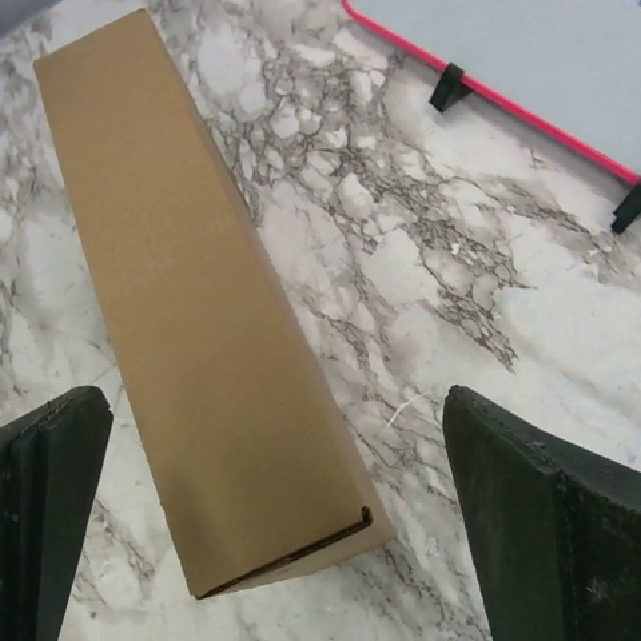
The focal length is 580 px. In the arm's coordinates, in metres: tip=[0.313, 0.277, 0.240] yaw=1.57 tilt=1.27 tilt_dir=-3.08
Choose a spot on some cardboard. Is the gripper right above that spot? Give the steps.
Cardboard: pixel (261, 480)
Going straight down, the gripper lands at: (306, 433)
Gap right in the picture ≈ -0.015 m
Gap up in the picture ≈ -0.015 m
Picture right, in the arm's axes = (cos(yaw), sin(yaw)) = (cos(1.57), sin(1.57)) = (0.001, 1.000)
Picture up, in the arm's axes = (-sin(yaw), cos(yaw)) = (-1.000, 0.001)
Move = gap right · picture right + gap up · picture up = -0.015 · (0.001, 1.000) + (-0.015) · (-1.000, 0.001) = (0.015, -0.015) m
New position = tip + move = (0.313, 0.277) + (0.015, -0.015) = (0.328, 0.262) m
Length of the move = √(0.015² + (-0.015)²) = 0.021 m
Lined up (within 0.02 m)? 0.021 ≥ 0.02, so no
